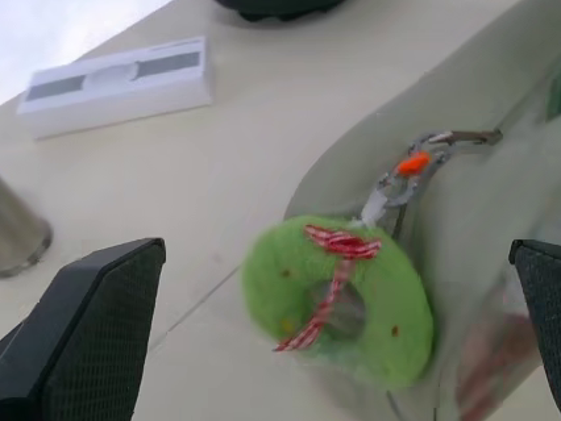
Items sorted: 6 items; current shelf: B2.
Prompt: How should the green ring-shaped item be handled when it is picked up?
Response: It should be grasped gently so that its ribbon and clasp are not pulled or snagged.

Prompt: Range to pixel x=443, y=161? (Unit: millimeters) Digits only.
Response: 175

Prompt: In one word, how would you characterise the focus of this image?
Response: Blurry.

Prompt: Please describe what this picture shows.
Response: A green ring-shaped item with a red and white striped ribbon and a metal clasp lies on a pale surface near a white box-like object, with dark gripper fingers at the edges.

Prompt: If I'm looking through this camera, how far away is pixel x=124, y=109? (Unit: millimeters) Digits only.
Response: 503

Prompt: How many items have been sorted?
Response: Six items have been sorted.

